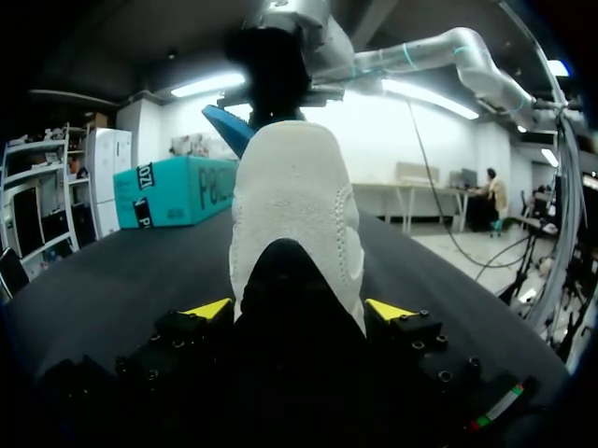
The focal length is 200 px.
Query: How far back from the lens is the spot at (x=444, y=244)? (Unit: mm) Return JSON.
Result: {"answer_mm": 2248}
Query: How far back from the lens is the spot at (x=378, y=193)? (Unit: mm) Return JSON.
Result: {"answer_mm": 3096}
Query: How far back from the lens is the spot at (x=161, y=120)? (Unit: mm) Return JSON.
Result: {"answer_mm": 2657}
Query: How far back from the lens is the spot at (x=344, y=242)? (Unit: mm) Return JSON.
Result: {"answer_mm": 91}
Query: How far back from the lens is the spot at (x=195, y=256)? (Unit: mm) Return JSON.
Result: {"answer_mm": 239}
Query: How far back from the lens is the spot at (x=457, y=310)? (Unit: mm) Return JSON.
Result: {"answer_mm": 116}
